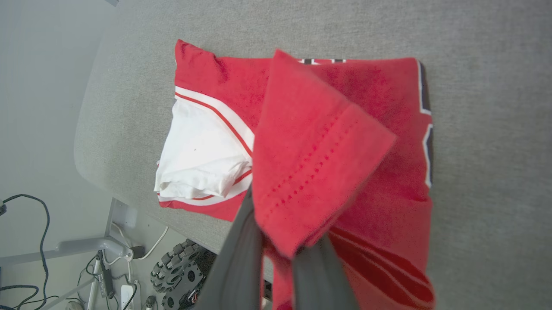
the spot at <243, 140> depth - 20 cm
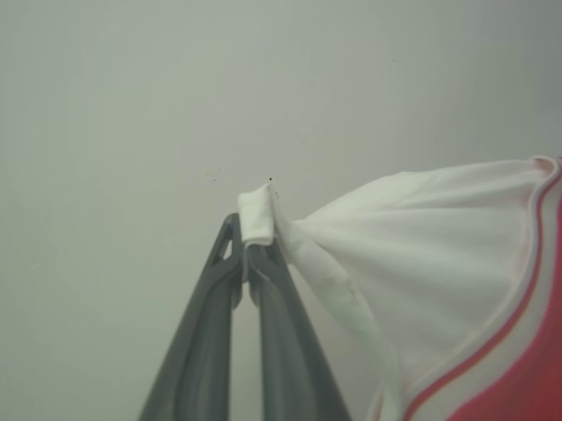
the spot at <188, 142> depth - 38 cm
